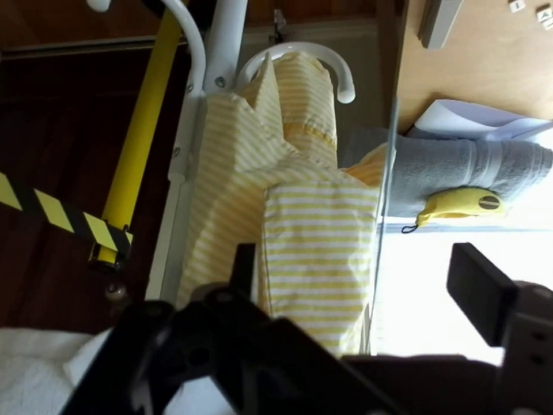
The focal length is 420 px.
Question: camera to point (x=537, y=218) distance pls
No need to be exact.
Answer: 1.05 meters

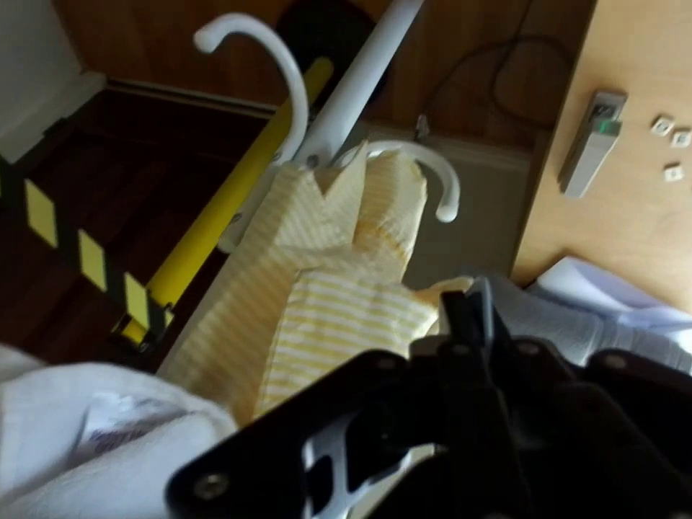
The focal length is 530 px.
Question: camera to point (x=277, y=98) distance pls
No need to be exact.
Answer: 1.81 meters

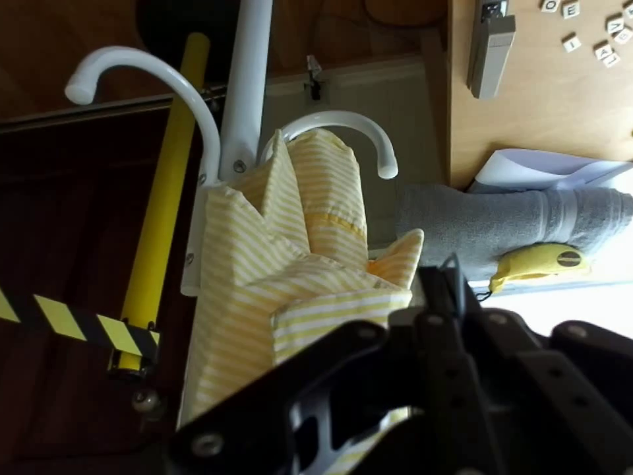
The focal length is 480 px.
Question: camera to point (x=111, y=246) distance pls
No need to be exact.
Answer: 1.49 meters

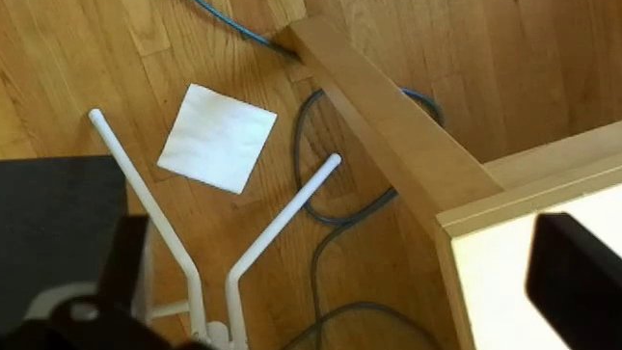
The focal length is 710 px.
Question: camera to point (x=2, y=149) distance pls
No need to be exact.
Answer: 1.19 meters

